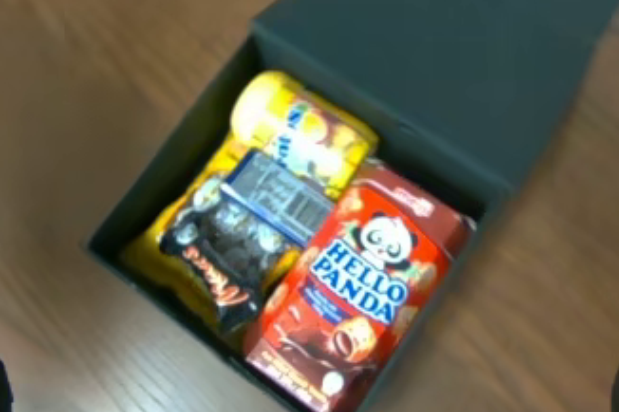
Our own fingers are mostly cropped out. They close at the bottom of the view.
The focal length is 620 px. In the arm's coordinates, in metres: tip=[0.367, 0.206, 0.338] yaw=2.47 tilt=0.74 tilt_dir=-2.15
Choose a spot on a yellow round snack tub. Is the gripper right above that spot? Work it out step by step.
Yellow round snack tub: at (289, 124)
Where the gripper would land: (343, 380)
Offset right in the picture ≈ -0.034 m
Offset up in the picture ≈ 0.161 m
Picture right, in the arm's axes = (cos(yaw), sin(yaw)) = (cos(2.47), sin(2.47)) = (-0.783, 0.622)
Picture up, in the arm's axes = (-sin(yaw), cos(yaw)) = (-0.622, -0.783)
Move = offset right × picture right + offset up × picture up = -0.034 × (-0.783, 0.622) + 0.161 × (-0.622, -0.783) = (-0.074, -0.147) m
Target = tip + move = (0.367, 0.206) + (-0.074, -0.147) = (0.293, 0.059) m
Distance to move = √((-0.074)² + (-0.147)²) = 0.165 m
Lined up (within 0.02 m)? 0.165 ≥ 0.02, so no
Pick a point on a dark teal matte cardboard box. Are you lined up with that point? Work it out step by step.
Dark teal matte cardboard box: at (445, 25)
Where the gripper would land: (343, 380)
Offset right in the picture ≈ 0.077 m
Offset up in the picture ≈ 0.248 m
Picture right, in the arm's axes = (cos(yaw), sin(yaw)) = (cos(2.47), sin(2.47)) = (-0.783, 0.622)
Picture up, in the arm's axes = (-sin(yaw), cos(yaw)) = (-0.622, -0.783)
Move = offset right × picture right + offset up × picture up = 0.077 × (-0.783, 0.622) + 0.248 × (-0.622, -0.783) = (-0.215, -0.146) m
Target = tip + move = (0.367, 0.206) + (-0.215, -0.146) = (0.152, 0.060) m
Distance to move = √((-0.215)² + (-0.146)²) = 0.260 m
Lined up (within 0.02 m)? 0.260 ≥ 0.02, so no
